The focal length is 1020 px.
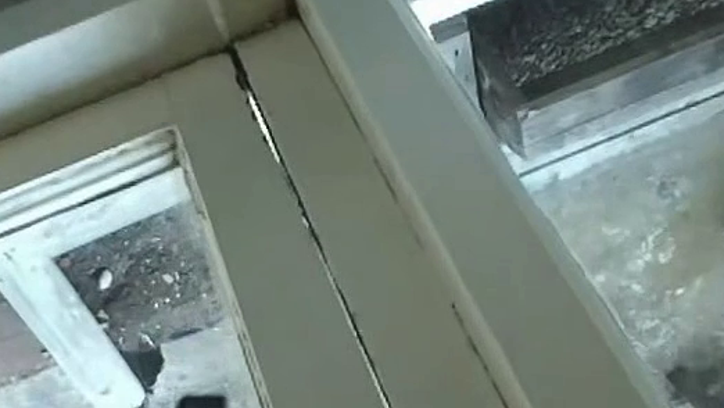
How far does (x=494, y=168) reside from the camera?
0.45 m

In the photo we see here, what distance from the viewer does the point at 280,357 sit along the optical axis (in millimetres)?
458

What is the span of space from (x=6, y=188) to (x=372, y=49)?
8.98 inches

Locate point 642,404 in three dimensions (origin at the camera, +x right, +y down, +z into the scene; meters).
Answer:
(0.097, 0.070, 0.353)

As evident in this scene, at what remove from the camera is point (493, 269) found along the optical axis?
40.9 centimetres

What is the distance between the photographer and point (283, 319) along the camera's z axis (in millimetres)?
473

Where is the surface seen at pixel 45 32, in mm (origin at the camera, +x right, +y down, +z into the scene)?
(-181, -97, 585)

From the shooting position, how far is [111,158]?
1.932 feet

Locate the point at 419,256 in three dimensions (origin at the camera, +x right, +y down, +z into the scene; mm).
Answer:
(27, 25, 480)

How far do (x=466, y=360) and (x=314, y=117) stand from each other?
186mm

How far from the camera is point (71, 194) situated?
593mm

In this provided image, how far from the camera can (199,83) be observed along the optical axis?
2.001ft

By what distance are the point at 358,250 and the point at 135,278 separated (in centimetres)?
19.4

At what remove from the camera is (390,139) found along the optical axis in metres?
0.48

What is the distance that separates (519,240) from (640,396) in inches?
3.42

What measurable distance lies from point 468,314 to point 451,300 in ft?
0.09

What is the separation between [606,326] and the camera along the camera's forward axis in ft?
1.27
